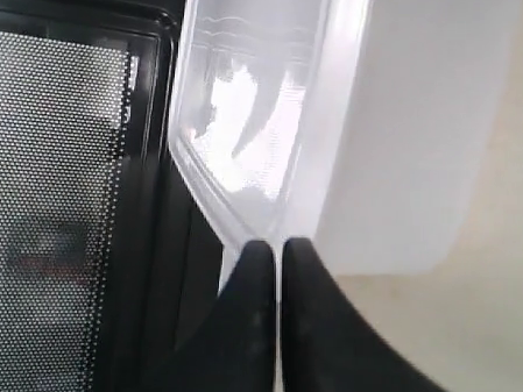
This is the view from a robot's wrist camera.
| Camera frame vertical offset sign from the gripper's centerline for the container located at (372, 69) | up |
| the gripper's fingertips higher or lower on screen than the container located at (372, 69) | lower |
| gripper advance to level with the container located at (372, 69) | 0.04 m |
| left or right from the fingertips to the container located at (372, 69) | right |
